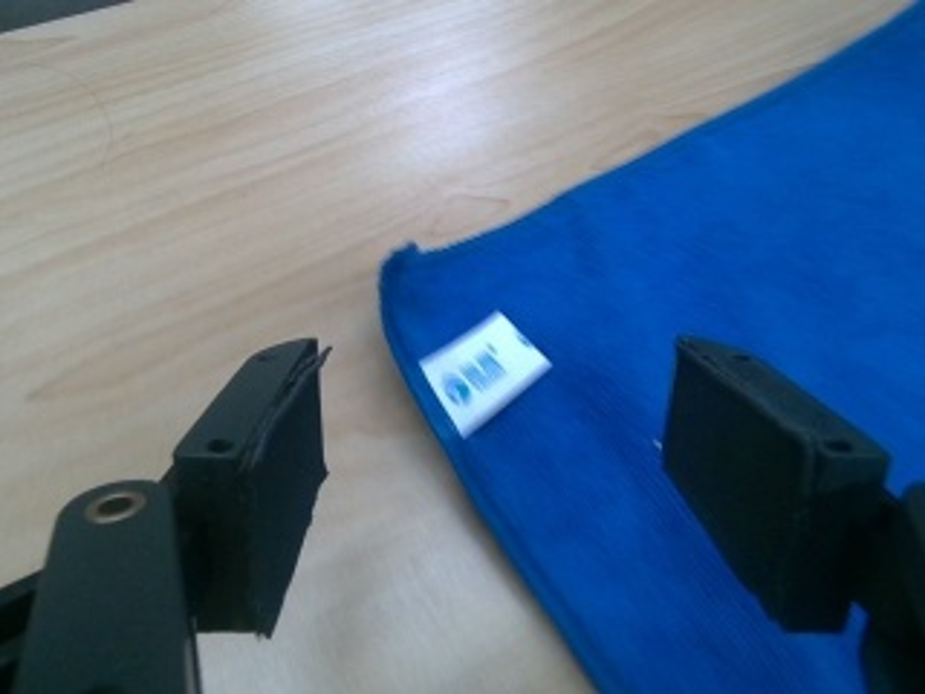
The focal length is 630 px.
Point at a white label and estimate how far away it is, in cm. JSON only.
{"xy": [489, 365], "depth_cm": 17.6}
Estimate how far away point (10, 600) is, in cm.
6.4
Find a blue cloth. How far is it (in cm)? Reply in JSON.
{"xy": [816, 238], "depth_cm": 21.0}
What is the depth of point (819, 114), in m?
0.25
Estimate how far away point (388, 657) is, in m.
0.14
